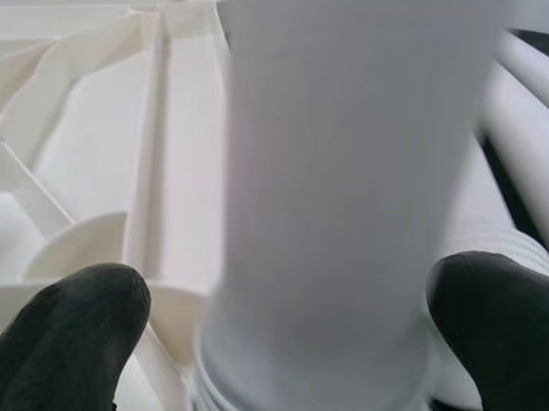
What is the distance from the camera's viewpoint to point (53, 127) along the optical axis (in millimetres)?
280

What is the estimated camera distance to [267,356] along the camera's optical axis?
84mm

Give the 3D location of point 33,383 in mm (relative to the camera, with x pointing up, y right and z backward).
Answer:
(-22, -30, -58)

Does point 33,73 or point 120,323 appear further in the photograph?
point 33,73

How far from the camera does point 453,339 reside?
0.305 feet

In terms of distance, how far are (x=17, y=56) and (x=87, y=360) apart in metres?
0.294

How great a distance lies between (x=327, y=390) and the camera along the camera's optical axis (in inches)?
3.29

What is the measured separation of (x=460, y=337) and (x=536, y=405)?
0.87 inches

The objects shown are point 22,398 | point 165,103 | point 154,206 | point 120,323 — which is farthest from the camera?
point 165,103

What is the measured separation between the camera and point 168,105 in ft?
0.943

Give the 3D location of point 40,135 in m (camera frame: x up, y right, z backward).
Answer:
(0.039, -0.130, -0.269)

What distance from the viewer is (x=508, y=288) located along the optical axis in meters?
0.081

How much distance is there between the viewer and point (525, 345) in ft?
0.239

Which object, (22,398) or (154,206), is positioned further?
(154,206)

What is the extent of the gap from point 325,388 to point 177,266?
0.299 feet

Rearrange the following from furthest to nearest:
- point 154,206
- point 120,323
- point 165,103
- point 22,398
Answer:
1. point 165,103
2. point 154,206
3. point 120,323
4. point 22,398

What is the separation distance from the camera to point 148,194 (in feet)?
0.682

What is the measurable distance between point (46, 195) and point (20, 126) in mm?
67

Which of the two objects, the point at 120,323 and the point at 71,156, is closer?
the point at 120,323

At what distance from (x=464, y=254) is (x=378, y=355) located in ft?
0.085

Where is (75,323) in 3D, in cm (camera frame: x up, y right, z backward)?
(-1.7, -2.9, -6.9)

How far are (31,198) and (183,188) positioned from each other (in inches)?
2.96

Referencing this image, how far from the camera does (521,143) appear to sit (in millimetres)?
239
